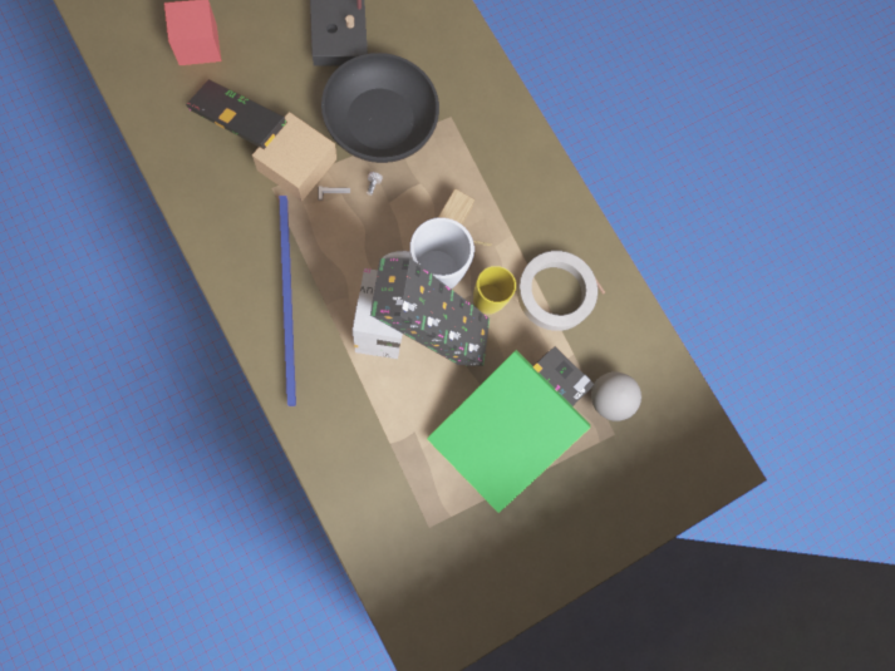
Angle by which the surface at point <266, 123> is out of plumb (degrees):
71 deg
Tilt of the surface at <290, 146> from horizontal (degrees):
0 deg
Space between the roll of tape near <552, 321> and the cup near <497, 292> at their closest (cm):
1.8cm
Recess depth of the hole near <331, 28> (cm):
1.1cm
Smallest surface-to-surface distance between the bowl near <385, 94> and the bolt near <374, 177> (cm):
1.3cm
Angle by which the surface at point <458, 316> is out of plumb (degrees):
31 deg
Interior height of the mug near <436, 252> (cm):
9.7cm
